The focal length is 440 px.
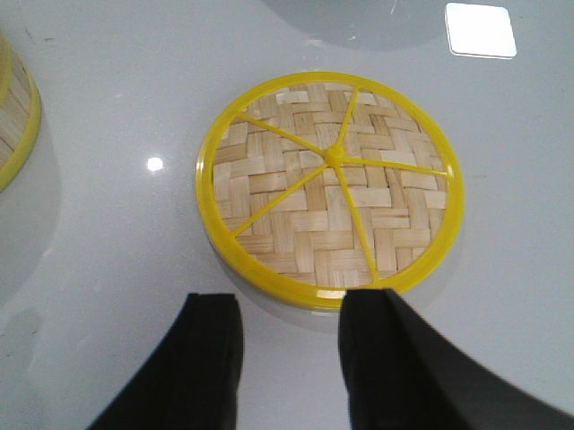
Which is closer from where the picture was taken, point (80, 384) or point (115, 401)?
point (115, 401)

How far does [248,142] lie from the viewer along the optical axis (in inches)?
14.53

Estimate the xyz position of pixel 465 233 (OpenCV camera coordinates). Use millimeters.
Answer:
(153, 24, 375)

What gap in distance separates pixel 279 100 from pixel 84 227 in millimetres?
194

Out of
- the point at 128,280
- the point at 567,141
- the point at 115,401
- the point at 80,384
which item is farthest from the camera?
the point at 567,141

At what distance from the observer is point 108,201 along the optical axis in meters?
0.37

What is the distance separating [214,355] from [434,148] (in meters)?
0.34

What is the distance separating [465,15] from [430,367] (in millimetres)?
504

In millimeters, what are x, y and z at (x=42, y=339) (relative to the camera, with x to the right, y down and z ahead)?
(-171, 96, 316)

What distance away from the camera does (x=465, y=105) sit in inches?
17.09

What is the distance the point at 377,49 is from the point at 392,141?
0.453 feet

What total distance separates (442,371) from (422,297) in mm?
287

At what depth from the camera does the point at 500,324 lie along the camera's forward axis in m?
0.34

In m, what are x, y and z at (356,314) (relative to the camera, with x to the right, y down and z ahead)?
(0.017, 0.026, 0.103)

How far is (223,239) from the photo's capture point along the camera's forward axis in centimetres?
33.7

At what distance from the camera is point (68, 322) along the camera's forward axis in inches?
12.71

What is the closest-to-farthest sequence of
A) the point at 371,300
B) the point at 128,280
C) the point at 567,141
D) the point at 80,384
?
the point at 371,300 < the point at 80,384 < the point at 128,280 < the point at 567,141

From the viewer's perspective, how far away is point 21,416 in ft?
0.97

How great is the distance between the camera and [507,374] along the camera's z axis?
326 mm

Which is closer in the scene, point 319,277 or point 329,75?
point 319,277

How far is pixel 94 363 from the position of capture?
0.31 m

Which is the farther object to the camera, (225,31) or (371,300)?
(225,31)

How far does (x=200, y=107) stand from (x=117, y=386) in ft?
0.80
